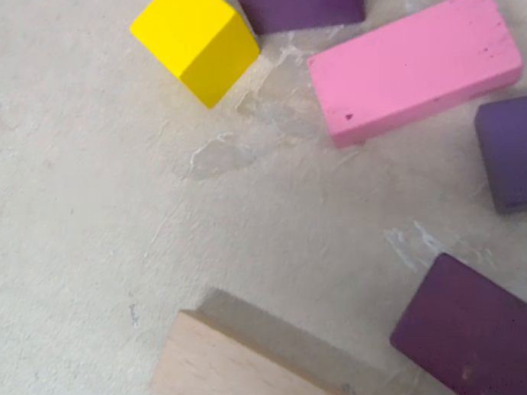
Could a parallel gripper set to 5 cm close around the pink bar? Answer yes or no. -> Yes
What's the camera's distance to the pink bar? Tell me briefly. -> Looks like 16.5 cm.
